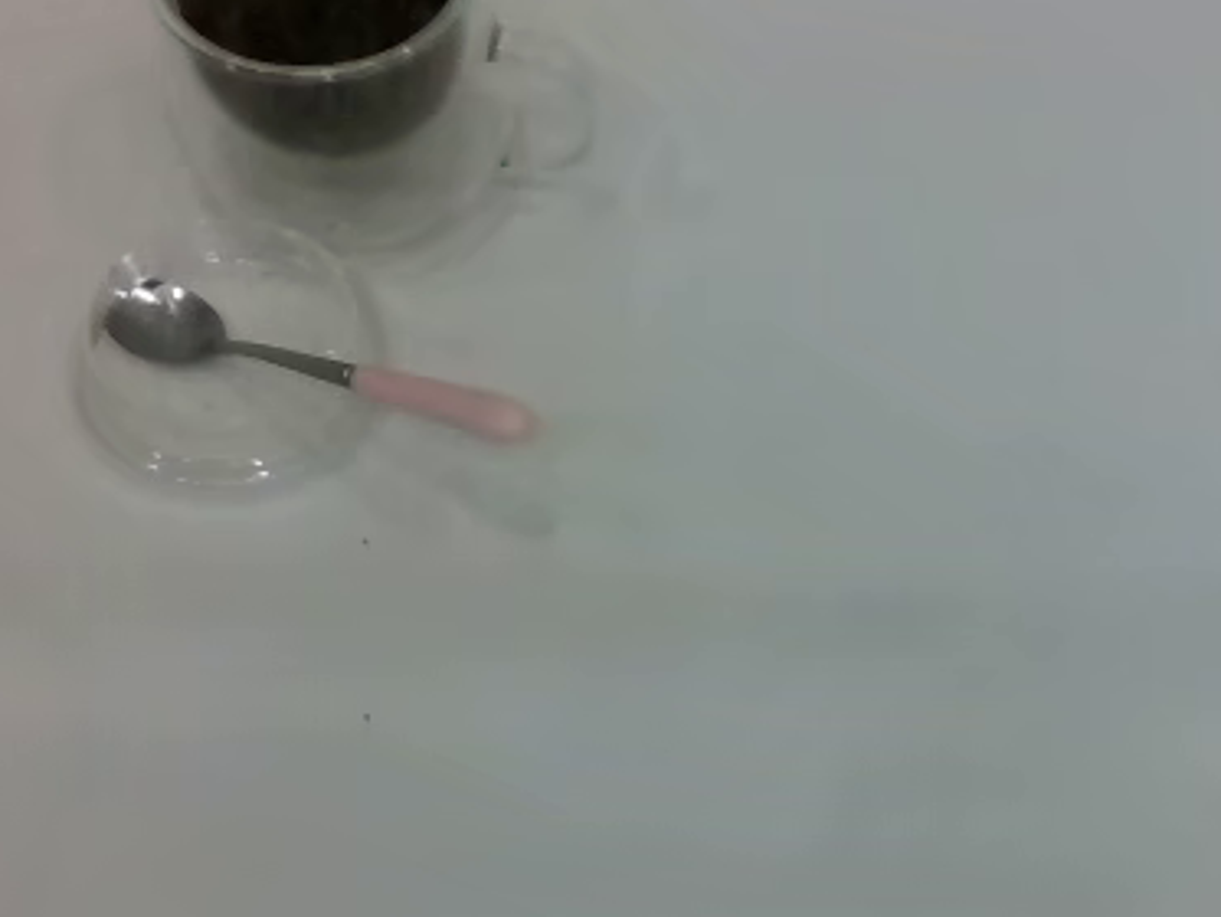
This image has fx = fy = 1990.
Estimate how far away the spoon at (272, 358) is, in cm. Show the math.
Physical size ≈ 12.2 cm
Opposite edges: (109, 304), (516, 440)
Apparent size = √((516 − 109)² + (440 − 304)²) = 429 px
Depth = focal length × physical size ÷ apparent size = 1990 × 12.2 ÷ 429 = 56.6 cm
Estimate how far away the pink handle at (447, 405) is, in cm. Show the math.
Physical size ≈ 5.1 cm
Opposite edges: (355, 382), (533, 427)
Apparent size = √((533 − 355)² + (427 − 382)²) = 184 px
Depth = focal length × physical size ÷ apparent size = 1990 × 5.1 ÷ 184 = 55.2 cm
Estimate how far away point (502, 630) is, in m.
0.525
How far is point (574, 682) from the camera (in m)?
0.519
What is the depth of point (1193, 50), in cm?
63.5
